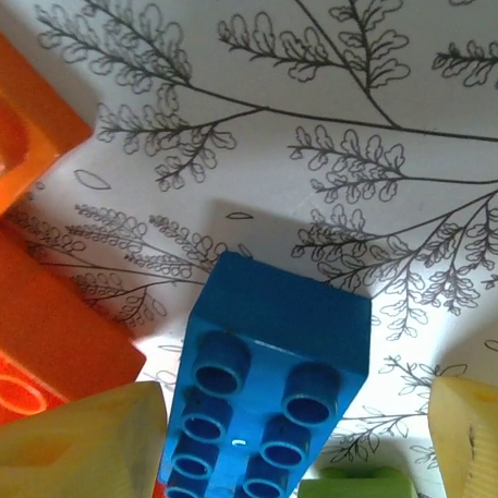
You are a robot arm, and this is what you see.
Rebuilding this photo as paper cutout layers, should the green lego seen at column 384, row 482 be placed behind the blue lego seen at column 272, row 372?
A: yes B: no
A: yes
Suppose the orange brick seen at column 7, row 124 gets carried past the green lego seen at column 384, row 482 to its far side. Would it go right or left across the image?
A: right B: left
A: right
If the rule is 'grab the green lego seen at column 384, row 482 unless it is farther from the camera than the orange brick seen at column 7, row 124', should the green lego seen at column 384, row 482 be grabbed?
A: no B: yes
A: no
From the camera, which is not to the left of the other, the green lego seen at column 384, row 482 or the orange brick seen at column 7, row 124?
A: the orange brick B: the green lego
B: the green lego
